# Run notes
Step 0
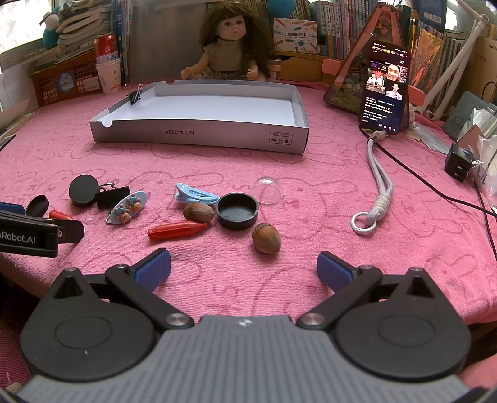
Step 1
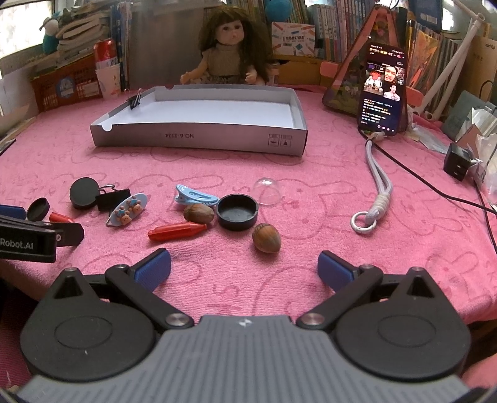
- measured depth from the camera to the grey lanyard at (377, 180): 23.2 cm.
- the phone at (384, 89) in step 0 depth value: 31.7 cm.
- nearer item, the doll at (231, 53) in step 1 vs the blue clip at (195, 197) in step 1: The blue clip.
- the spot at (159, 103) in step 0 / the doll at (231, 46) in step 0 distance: 22.5 cm.
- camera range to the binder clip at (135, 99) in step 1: 37.5 cm.
